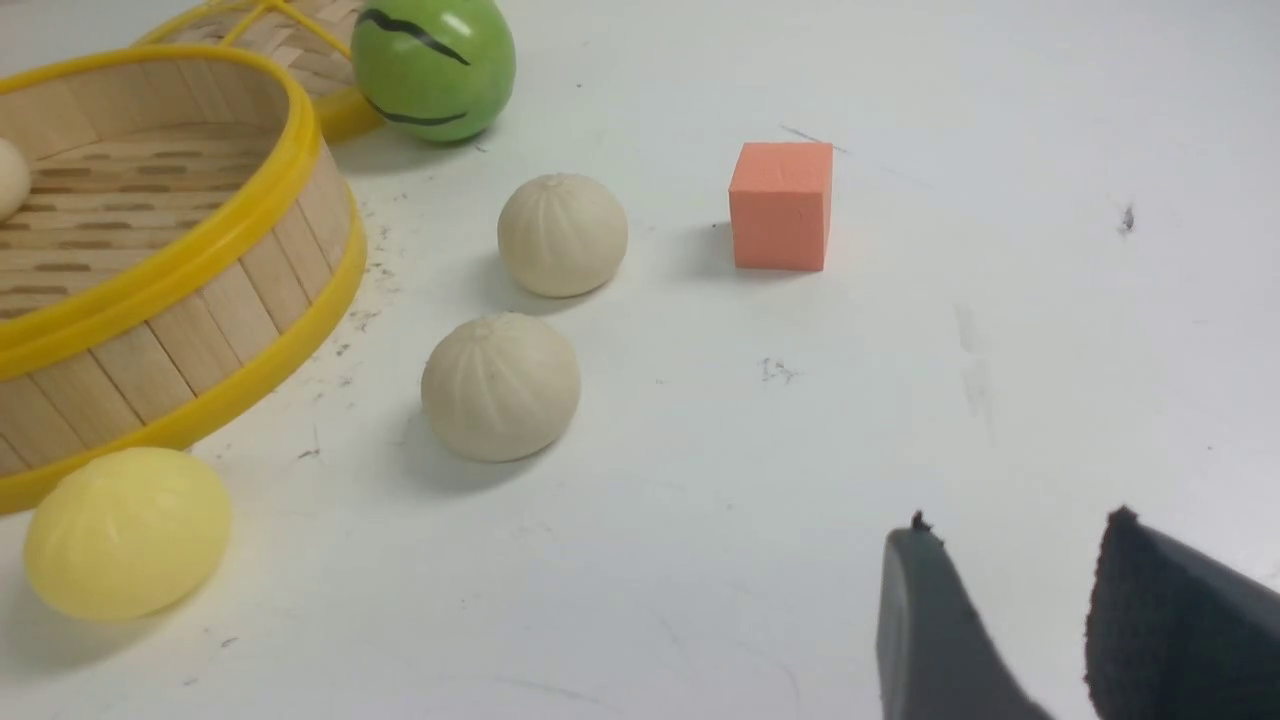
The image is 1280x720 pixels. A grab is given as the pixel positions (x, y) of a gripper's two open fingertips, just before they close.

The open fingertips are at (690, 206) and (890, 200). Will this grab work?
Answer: Yes

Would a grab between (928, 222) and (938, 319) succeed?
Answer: No

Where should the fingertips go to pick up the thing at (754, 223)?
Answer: [[713, 223], [861, 230]]

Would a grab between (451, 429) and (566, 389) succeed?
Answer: No

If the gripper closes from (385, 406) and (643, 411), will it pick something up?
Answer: Yes

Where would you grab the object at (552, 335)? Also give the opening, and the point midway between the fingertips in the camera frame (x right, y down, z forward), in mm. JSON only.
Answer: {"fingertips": [[400, 447], [614, 373]], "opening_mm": 73, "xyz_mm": [-49, 11, 299]}

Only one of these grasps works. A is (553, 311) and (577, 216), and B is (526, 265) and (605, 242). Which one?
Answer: A

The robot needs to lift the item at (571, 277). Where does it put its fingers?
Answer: [[455, 290], [671, 219]]

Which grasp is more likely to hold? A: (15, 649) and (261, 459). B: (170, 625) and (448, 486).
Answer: A

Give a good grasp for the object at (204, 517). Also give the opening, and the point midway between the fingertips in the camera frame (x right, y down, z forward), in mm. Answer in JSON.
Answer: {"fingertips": [[50, 650], [240, 470]], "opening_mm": 71, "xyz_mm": [-153, 53, 274]}

